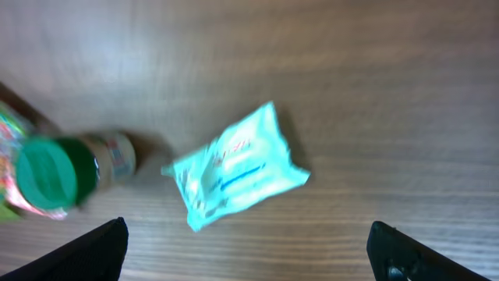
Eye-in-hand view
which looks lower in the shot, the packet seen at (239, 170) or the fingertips The fingertips.
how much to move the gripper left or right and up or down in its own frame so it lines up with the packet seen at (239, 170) Left: 0.8 centimetres / down: 5.4 centimetres.
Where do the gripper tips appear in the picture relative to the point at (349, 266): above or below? Above.
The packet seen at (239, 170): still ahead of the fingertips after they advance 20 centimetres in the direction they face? No.
